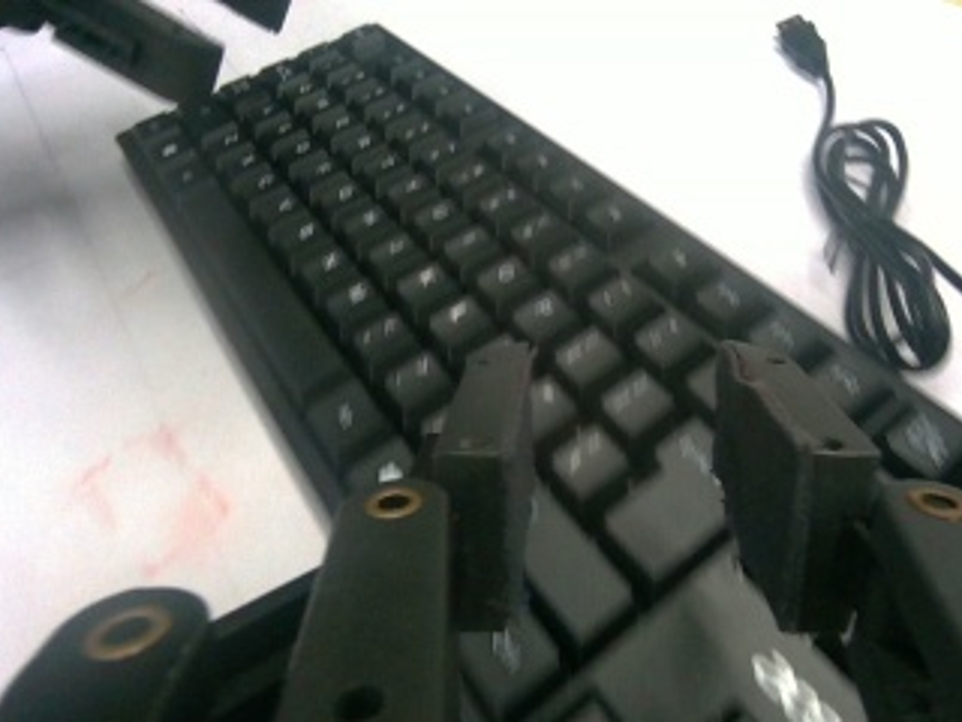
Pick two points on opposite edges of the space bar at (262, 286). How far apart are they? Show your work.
Physical span ≈ 1.6 cm
Opposite edges: (236, 306), (280, 274)
Span in pixels = √((280 − 236)² + (306 − 274)²) = 54 px
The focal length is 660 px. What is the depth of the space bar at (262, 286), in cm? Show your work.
Depth = focal length × physical span / span in pixels = 660 × 1.6 / 54 = 19.6 cm
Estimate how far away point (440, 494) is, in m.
0.07
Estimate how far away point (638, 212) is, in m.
0.20
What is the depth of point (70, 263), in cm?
24.3
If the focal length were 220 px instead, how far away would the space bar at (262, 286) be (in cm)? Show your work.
Depth = focal length × physical span / span in pixels = 220 × 1.6 / 54 = 6.5 cm
